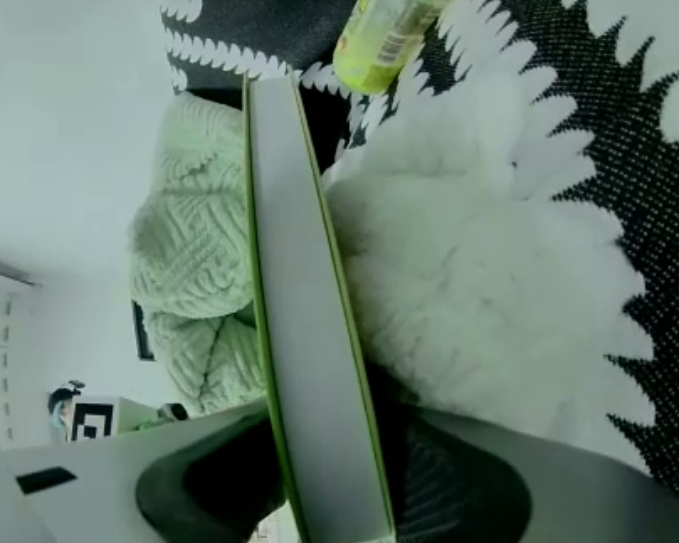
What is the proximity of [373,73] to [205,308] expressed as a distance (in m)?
0.314

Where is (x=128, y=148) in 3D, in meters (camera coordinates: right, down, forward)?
(-0.514, -0.306, 0.478)

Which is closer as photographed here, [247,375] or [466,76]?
[466,76]

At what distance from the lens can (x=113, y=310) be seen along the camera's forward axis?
1393 millimetres

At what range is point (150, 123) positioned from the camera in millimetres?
421

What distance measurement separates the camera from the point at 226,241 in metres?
0.268

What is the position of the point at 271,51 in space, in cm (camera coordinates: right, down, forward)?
(-8.1, -27.1, 24.9)

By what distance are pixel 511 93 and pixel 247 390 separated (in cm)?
36.6

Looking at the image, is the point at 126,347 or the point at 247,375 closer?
the point at 247,375

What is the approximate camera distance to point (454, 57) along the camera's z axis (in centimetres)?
11.6

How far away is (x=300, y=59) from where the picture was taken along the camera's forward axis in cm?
25.3

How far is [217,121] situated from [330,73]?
159mm

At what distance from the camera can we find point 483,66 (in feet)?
0.310

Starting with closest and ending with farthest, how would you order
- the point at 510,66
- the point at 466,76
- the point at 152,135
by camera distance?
the point at 510,66
the point at 466,76
the point at 152,135

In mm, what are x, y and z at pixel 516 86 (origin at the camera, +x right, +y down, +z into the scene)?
(71, -74, 77)

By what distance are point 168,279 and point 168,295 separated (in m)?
0.020

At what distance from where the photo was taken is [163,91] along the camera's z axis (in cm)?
35.5

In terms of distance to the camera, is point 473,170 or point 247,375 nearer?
point 473,170

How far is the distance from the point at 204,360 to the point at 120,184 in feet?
2.264

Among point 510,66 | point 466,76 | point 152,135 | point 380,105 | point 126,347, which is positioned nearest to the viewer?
point 510,66

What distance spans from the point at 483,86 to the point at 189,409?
0.440 meters

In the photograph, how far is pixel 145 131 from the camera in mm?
441

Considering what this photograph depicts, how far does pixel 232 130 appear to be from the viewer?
0.897 feet
